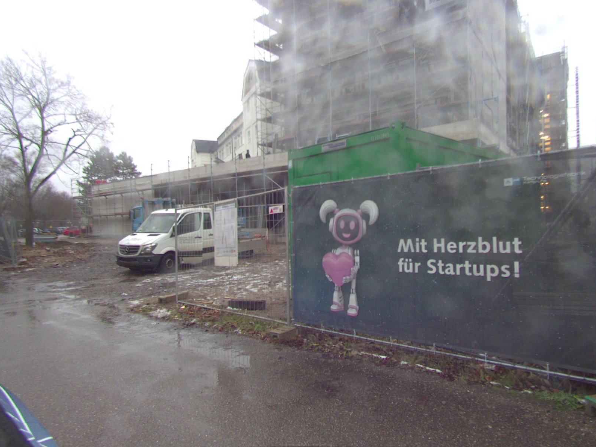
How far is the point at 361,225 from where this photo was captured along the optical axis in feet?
14.0

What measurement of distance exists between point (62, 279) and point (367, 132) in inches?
433

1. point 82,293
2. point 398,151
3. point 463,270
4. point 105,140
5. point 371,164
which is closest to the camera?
point 463,270

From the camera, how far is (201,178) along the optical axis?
96.9ft

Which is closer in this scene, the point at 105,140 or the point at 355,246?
the point at 355,246

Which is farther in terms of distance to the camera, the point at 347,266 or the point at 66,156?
the point at 66,156

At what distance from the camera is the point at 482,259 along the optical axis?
3.39m

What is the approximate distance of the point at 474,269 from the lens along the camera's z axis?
3430mm

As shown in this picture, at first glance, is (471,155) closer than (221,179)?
Yes

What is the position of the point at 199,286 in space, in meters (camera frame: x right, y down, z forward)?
(-2.60, 1.61, 9.94)

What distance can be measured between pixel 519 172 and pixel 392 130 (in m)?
4.45

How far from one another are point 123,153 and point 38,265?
7142cm

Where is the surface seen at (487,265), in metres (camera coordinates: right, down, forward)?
(1.73, 0.37, 3.34)

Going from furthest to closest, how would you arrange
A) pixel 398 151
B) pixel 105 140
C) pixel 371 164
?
1. pixel 105 140
2. pixel 371 164
3. pixel 398 151

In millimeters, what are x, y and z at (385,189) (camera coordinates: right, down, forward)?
(983, -376, 4132)

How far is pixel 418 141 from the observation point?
17.2ft

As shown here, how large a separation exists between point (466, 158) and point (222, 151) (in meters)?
73.6

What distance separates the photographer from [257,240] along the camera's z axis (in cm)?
551

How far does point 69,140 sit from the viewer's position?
2098 centimetres

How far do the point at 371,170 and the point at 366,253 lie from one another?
1646mm

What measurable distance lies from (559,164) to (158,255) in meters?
69.2

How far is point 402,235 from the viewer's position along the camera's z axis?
398 cm

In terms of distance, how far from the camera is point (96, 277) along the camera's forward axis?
40.7 feet
